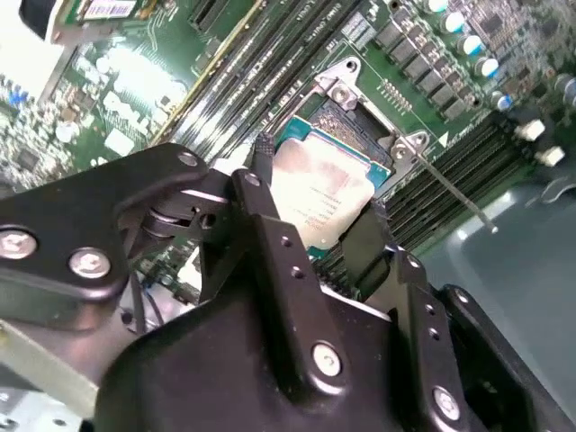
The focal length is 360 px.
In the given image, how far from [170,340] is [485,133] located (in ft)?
0.63

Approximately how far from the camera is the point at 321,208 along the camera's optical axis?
0.15 m

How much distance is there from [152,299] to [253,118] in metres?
0.13

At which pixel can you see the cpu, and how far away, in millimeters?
(324, 193), 144 millimeters

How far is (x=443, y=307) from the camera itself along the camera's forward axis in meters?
0.10

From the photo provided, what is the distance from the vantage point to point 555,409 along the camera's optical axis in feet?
0.27

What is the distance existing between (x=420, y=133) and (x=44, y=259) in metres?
0.18

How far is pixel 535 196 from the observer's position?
0.647 feet

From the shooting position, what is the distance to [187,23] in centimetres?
17.0

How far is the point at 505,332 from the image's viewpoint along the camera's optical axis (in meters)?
0.16

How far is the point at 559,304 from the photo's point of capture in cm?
15.3

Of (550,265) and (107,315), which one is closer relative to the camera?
(107,315)

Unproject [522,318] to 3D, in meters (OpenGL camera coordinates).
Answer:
(0.108, -0.048, -0.162)

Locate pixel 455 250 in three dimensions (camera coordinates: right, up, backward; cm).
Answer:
(10.3, -2.2, -21.7)

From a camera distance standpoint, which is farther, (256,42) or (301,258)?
(256,42)

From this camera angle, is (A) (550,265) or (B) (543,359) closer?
(B) (543,359)

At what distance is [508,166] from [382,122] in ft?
0.26

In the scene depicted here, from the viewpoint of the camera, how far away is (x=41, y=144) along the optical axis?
0.662ft
